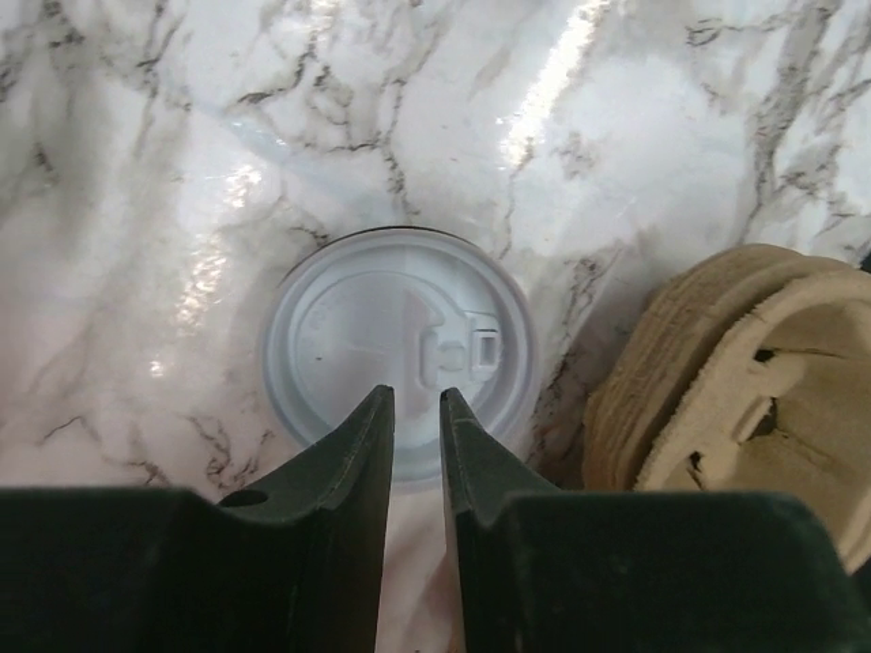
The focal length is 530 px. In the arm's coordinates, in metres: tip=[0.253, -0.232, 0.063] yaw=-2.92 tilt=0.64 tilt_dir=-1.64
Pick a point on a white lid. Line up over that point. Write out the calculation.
White lid: at (406, 309)
Going straight down, the gripper lands at: (396, 356)
Error right in the picture ≈ 0.003 m
Error up in the picture ≈ 0.018 m
Picture right, in the arm's axes = (cos(yaw), sin(yaw)) = (cos(-2.92), sin(-2.92)) = (-0.976, -0.220)
Picture up, in the arm's axes = (-sin(yaw), cos(yaw)) = (0.220, -0.976)
Move = error right × picture right + error up × picture up = 0.003 × (-0.976, -0.220) + 0.018 × (0.220, -0.976) = (0.001, -0.018) m
Target = tip + move = (0.253, -0.232) + (0.001, -0.018) = (0.254, -0.250) m
Distance to move = √(0.001² + (-0.018)²) = 0.018 m
Lined up to begin with (within 0.02 m)? 0.018 < 0.02, so yes
